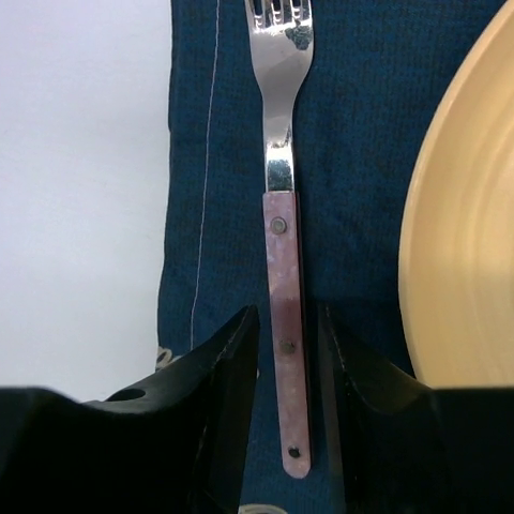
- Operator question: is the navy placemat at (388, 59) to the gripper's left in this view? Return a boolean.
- False
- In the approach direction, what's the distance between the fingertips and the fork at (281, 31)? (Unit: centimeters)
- About 7.0 cm along the axis.
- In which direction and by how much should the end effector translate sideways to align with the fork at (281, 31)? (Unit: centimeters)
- Just about 0.2 cm left.
